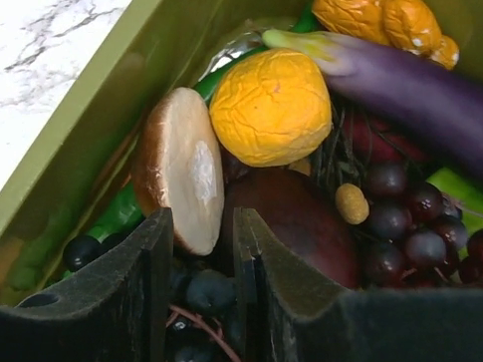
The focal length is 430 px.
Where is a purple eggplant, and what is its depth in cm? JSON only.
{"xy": [466, 125], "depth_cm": 21.5}
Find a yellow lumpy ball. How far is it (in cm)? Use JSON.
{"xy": [271, 107], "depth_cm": 20.1}
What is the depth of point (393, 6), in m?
0.220
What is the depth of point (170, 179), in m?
0.177
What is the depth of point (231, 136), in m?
0.213
